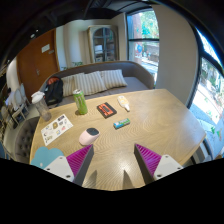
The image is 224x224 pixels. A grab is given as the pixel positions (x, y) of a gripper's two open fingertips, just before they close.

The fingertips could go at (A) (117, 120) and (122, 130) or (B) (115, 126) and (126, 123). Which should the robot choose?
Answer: A

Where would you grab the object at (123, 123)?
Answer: [[118, 120], [124, 129]]

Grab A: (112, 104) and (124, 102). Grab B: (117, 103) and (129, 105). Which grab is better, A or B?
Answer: B

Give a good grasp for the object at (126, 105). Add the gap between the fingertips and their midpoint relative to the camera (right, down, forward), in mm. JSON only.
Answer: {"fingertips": [[118, 105], [129, 102]], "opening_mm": 76, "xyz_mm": [80, -51, 573]}

